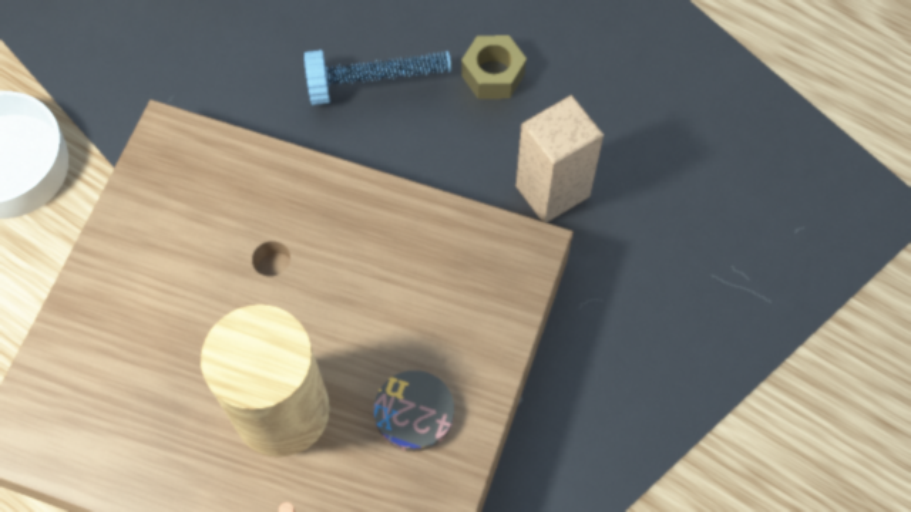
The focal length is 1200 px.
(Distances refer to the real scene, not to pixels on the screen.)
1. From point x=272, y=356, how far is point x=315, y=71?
175mm.
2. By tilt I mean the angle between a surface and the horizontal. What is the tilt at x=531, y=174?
90 degrees.
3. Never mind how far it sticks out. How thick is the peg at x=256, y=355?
37mm.
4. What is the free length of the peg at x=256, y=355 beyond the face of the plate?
64mm.
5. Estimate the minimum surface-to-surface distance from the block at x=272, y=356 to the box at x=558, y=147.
14mm.
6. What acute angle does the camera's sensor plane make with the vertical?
66 degrees.
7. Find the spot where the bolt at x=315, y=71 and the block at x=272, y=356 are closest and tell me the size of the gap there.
32mm.
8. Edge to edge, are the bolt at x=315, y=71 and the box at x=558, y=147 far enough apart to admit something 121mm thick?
No.
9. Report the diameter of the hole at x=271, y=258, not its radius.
16mm.
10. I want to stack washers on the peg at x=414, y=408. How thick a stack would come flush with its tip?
6mm.
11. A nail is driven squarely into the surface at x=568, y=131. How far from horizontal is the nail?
90 degrees.
